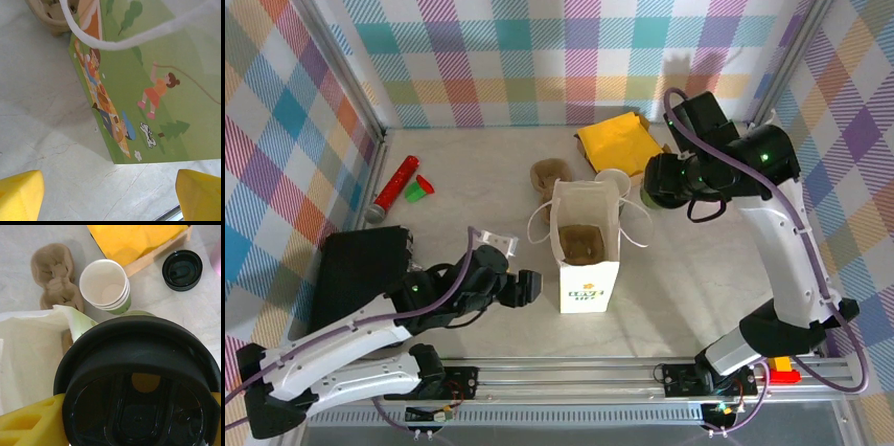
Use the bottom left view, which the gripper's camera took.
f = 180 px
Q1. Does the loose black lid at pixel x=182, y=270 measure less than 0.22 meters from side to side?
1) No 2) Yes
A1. 2) Yes

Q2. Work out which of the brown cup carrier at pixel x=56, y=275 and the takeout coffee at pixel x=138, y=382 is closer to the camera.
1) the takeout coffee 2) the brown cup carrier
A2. 1) the takeout coffee

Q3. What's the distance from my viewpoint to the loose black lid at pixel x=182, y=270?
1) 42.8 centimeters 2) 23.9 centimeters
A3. 1) 42.8 centimeters

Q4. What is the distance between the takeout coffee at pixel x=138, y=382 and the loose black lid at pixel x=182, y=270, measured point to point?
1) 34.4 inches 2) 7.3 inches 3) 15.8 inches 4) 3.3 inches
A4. 3) 15.8 inches

